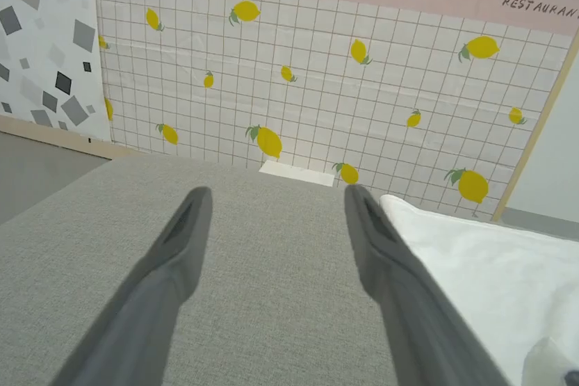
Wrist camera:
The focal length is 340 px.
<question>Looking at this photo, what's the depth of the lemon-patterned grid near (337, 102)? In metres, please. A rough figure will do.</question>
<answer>About 0.95 metres.</answer>
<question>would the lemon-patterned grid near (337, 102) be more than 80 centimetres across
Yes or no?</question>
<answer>No.</answer>
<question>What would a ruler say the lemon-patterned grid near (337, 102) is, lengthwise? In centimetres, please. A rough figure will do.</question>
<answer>About 125 centimetres.</answer>
